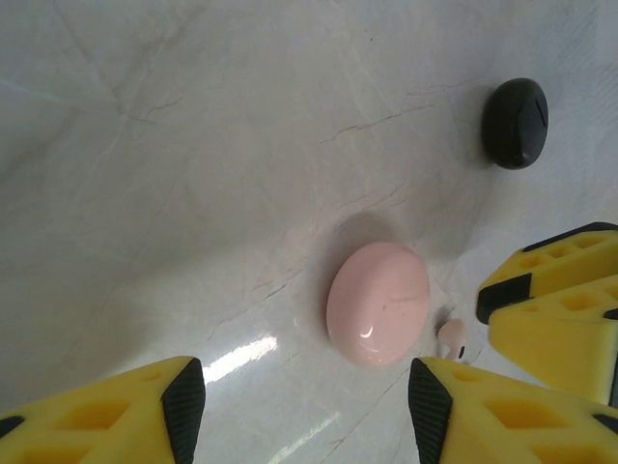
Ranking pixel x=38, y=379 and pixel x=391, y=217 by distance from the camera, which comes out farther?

pixel x=391, y=217

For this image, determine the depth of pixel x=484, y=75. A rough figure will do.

about 20 cm

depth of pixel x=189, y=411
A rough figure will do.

about 8 cm

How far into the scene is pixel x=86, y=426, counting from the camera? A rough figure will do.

about 7 cm

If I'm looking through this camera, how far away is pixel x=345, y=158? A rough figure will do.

about 14 cm

